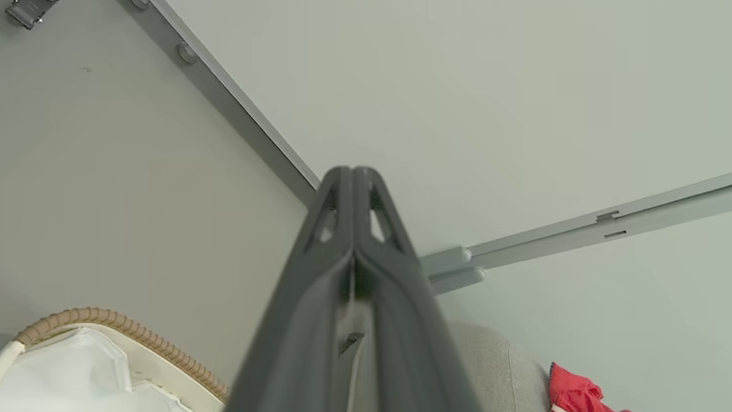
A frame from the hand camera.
1. Report the depth value at pixel (x=60, y=153). Answer in a sentence.
I'd say 544 mm.
2. Report the depth value at pixel (x=70, y=17). Answer in a sentence.
I'd say 611 mm.
3. Report the depth value at pixel (x=217, y=179). Answer in a sentence.
I'd say 768 mm.
4. Report the depth value at pixel (x=245, y=25). Answer in a sentence.
I'd say 673 mm.
